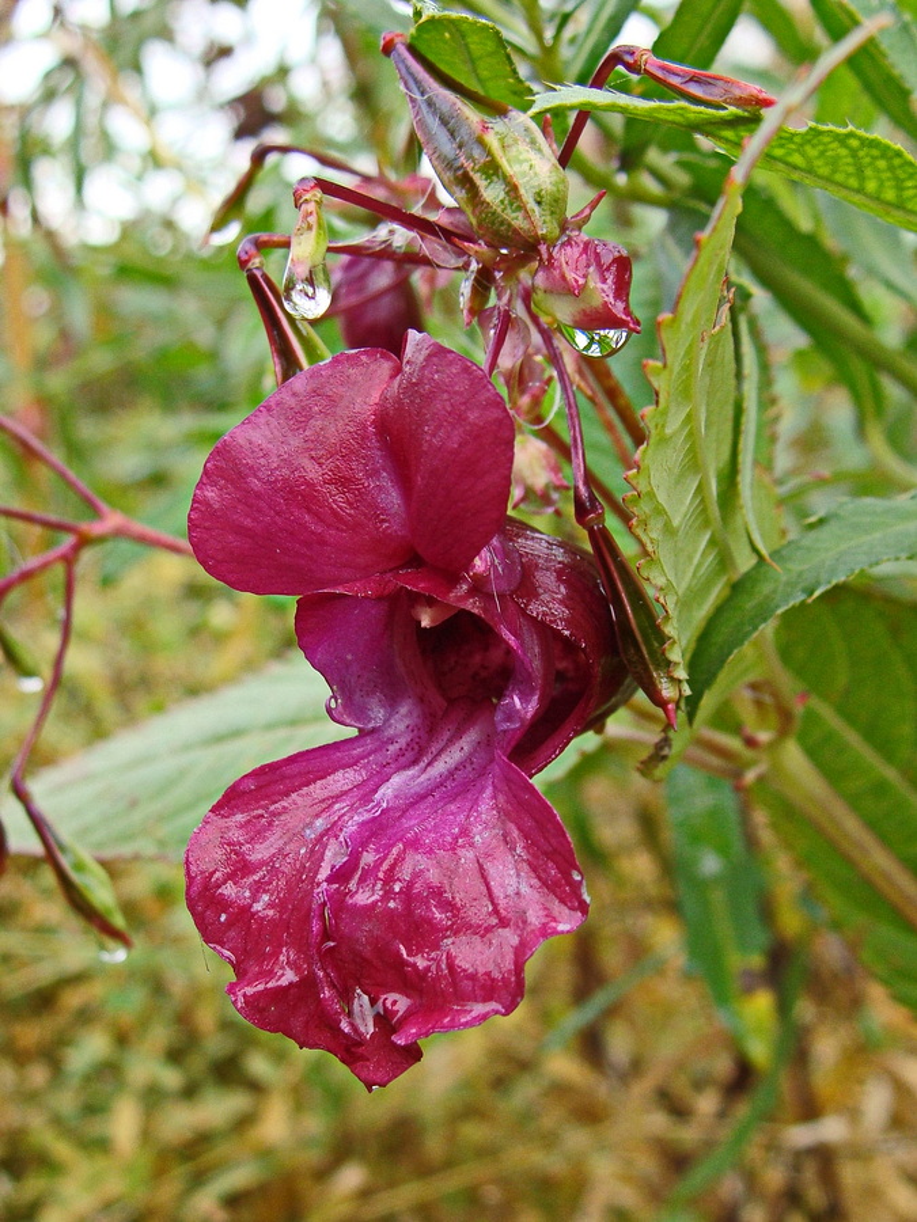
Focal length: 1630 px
Depth of the green seed pod at pixel (485, 159) from the viewer? Measure in mm.
82 millimeters
How wide is the glossy petal at pixel (386, 852) where the fingers would close on it? Measure in mm.
19 millimeters
Need depth of the glossy petal at pixel (386, 852) from the camera. Measure in mm.
83 millimeters
What's the distance from my viewpoint to the upper hood petal at pixel (328, 459)? Measure in mm.
84 millimeters
What does the upper hood petal at pixel (328, 459) measure lengthwise? Measure in mm.
17 millimeters
